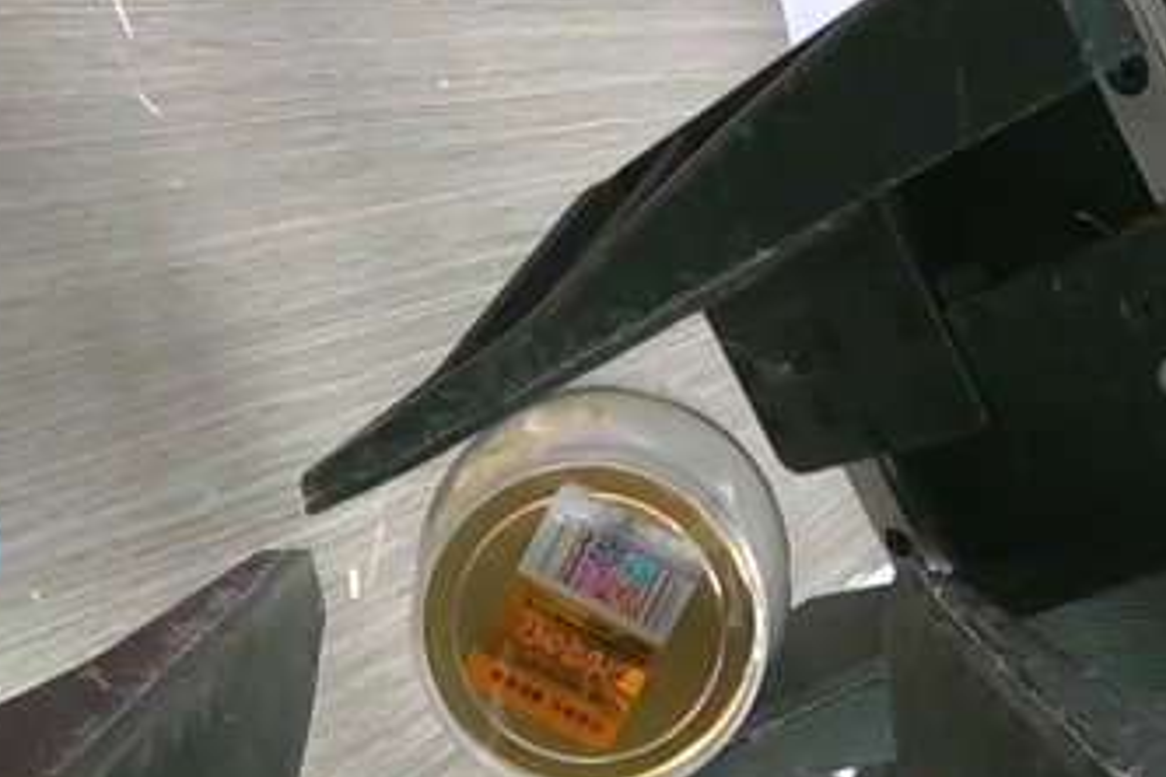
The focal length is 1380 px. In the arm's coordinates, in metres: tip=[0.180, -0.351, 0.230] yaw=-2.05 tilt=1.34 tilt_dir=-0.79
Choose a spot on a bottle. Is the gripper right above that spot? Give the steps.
Bottle: pixel (600, 617)
Spot straight below the gripper: (579, 594)
Error right in the picture ≈ 0.002 m
Error up in the picture ≈ -0.002 m
Picture right, in the arm's axes = (cos(yaw), sin(yaw)) = (cos(-2.05), sin(-2.05)) = (-0.461, -0.887)
Picture up, in the arm's axes = (-sin(yaw), cos(yaw)) = (0.887, -0.461)
Move = error right * picture right + error up * picture up = 0.002 * (-0.461, -0.887) + (-0.002) * (0.887, -0.461) = (-0.003, -0.001) m
Goal = tip + move = (0.180, -0.351) + (-0.003, -0.001) = (0.177, -0.352) m
Distance to move = sqrt((-0.003)^2 + (-0.001)^2) = 0.003 m
Lined up (within 0.02 m)? 0.003 < 0.02, so yes
